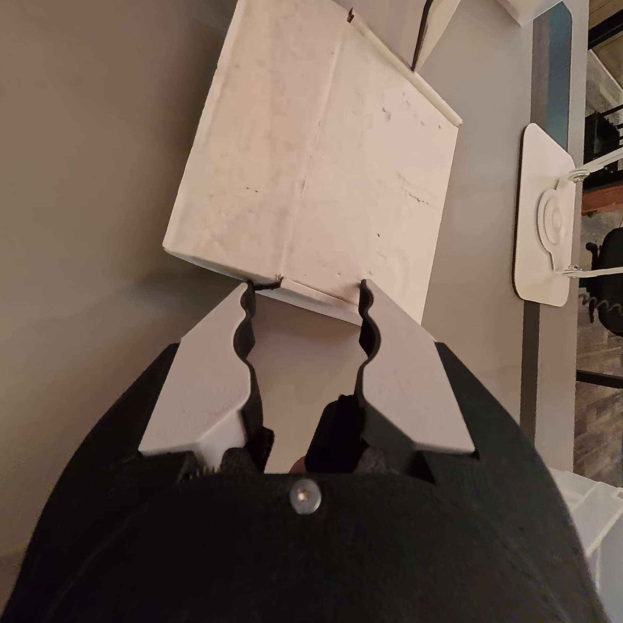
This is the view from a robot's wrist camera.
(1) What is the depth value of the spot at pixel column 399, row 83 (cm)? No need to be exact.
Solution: 16 centimetres
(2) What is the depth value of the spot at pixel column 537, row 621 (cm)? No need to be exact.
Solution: 4 centimetres
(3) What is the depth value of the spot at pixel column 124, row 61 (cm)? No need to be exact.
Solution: 14 centimetres
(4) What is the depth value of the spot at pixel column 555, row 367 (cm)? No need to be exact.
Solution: 41 centimetres
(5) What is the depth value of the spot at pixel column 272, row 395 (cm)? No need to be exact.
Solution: 18 centimetres
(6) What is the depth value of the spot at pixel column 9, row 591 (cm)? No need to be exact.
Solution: 12 centimetres
